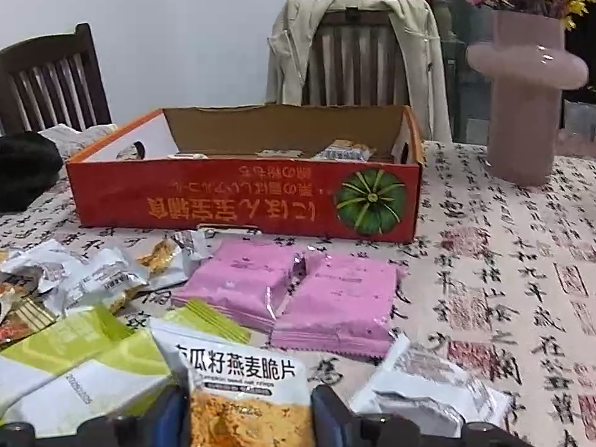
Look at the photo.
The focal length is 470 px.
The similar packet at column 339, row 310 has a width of 0.064 m.
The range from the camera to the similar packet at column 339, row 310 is 0.276 m.
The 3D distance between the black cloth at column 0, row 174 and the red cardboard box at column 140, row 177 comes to 0.288 m.
